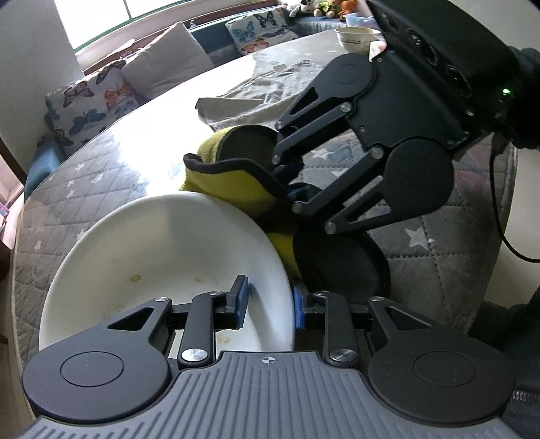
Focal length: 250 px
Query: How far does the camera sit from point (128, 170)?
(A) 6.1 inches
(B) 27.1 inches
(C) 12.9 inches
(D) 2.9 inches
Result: C
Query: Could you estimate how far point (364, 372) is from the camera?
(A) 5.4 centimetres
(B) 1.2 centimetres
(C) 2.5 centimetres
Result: A
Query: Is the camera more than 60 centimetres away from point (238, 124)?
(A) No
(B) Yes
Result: A
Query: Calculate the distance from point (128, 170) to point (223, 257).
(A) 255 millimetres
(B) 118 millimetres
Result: A
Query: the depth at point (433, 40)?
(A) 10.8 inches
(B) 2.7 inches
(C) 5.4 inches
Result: B
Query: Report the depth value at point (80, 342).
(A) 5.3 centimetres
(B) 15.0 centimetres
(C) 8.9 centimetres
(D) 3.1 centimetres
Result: A
